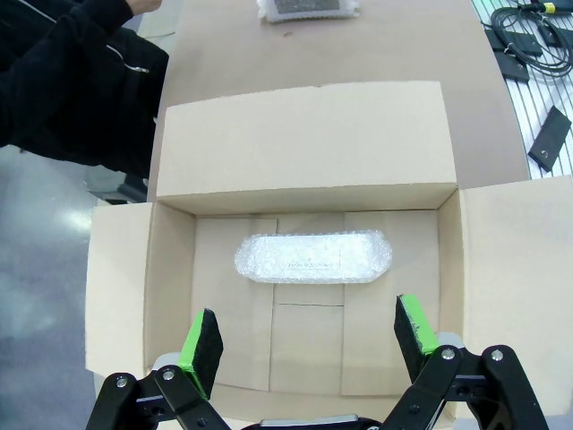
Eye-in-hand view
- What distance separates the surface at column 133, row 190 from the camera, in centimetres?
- 115.8 cm
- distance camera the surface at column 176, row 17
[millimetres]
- 1830 mm
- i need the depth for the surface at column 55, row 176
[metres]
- 1.822 m
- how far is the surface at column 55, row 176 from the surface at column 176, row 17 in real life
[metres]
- 1.367 m
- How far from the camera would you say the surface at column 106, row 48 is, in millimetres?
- 525 mm
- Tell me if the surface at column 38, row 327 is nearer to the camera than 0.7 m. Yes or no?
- No
